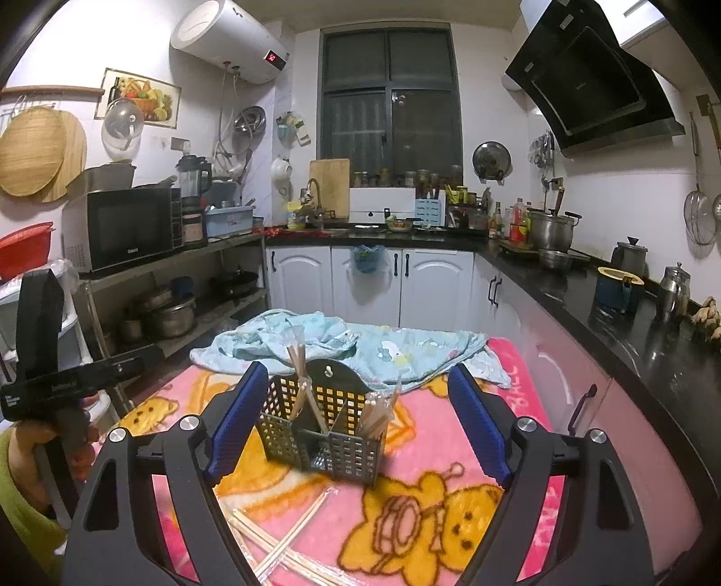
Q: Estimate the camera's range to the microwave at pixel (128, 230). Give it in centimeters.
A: 69.4 cm
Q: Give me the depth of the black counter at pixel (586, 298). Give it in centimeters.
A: 52.5 cm
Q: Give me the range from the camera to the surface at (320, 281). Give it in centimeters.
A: 165.5 cm
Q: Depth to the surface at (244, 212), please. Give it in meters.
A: 1.463 m
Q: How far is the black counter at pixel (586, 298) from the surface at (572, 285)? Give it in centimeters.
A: 12.1 cm
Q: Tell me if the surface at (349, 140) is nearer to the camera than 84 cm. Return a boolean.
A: False
